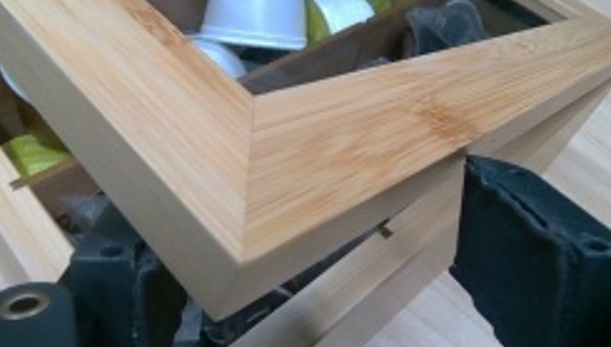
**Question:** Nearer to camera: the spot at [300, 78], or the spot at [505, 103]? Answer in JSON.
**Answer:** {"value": "spot at [505, 103]"}

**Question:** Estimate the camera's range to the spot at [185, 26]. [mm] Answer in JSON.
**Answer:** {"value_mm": 236}

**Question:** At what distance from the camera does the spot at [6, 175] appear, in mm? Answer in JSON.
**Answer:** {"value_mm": 136}

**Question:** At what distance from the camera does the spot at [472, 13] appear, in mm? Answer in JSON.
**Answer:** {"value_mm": 230}

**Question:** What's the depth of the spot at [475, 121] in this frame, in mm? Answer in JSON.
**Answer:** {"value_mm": 114}

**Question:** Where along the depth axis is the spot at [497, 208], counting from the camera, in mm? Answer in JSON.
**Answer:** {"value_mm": 86}

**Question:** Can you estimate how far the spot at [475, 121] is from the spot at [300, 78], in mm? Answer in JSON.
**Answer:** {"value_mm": 97}

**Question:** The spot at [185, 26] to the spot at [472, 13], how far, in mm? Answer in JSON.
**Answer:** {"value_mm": 124}

